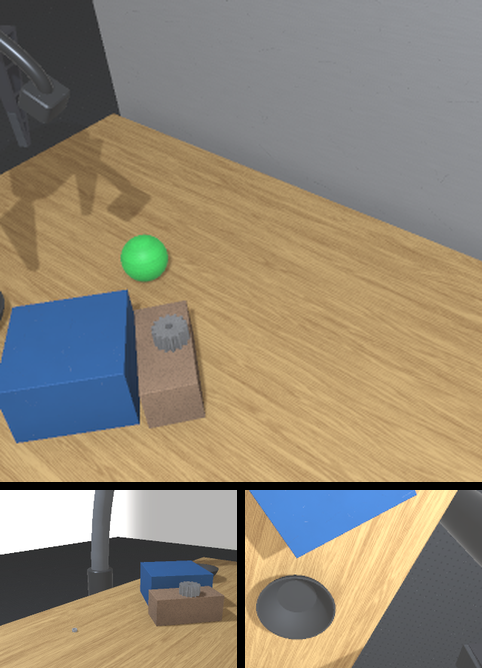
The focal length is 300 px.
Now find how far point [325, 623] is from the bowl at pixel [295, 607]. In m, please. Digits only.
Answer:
0.058
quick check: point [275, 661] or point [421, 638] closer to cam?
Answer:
point [275, 661]
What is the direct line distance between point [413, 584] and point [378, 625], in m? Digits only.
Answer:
0.259
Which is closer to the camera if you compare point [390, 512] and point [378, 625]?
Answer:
point [390, 512]
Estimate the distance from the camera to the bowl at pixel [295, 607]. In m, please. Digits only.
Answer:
0.476
